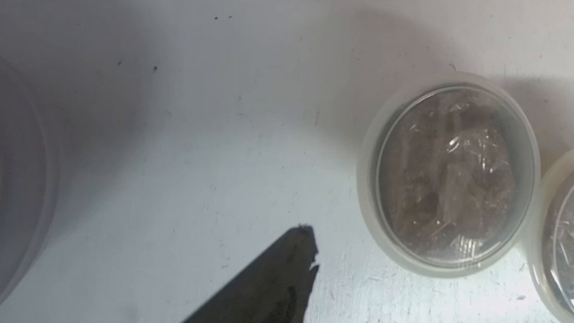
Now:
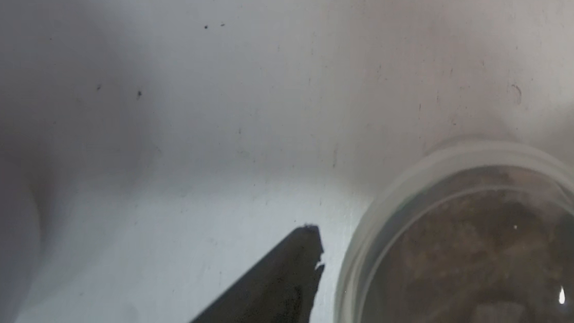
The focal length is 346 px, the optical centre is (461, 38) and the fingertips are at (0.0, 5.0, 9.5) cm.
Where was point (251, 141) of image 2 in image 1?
[248, 106]
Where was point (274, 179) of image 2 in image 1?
[267, 135]
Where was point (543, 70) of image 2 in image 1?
[471, 54]
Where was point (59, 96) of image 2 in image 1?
[83, 70]
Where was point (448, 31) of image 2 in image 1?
[403, 25]
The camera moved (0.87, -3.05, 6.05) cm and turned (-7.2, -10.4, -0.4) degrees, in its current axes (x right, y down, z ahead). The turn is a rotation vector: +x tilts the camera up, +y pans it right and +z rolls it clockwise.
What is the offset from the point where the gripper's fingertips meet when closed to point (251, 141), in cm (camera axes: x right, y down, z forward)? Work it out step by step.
Same point in image 1: (248, 106)
Lens distortion: small
With the camera's turn undone = (248, 106) rotated by (7.2, 10.4, 0.4) degrees = (329, 57)
Shift in y = 57 - 141 = -84 px
Pixels from centre = 57 - 38 = 19 px
Depth = (focal length * move down - pixels from centre * move ahead) / shift = (346 * (-3.05) - 19 * 6.05) / (-84) = (-1055.3 - 114.95) / (-84) = -1170.25 / (-84) = 13.9 cm
Right of the camera ≈ -8.5 cm
Down from the camera ≈ 3.9 cm
Offset = (right, down, depth) - fingertips = (-8.5, 3.9, 13.9) - (0.0, 5.0, 9.5) = (-8.5, -1.1, 4.4) cm
Between the fingers? no
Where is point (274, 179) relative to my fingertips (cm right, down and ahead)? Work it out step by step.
Same point in image 1: (267, 135)
Lens distortion: small
With the camera's turn undone = (267, 135) rotated by (7.2, 10.4, 0.4) degrees = (346, 83)
Shift in y = 83 - 179 = -96 px
Pixels from centre = 83 - 38 = 45 px
Depth = (focal length * move down - pixels from centre * move ahead) / shift = (346 * (-3.05) - 45 * 6.05) / (-96) = (-1055.3 - 272.25) / (-96) = -1327.55 / (-96) = 13.8 cm
Right of the camera ≈ -7.5 cm
Down from the camera ≈ 5.3 cm
Offset = (right, down, depth) - fingertips = (-7.5, 5.3, 13.8) - (0.0, 5.0, 9.5) = (-7.5, 0.3, 4.3) cm
Between the fingers? no
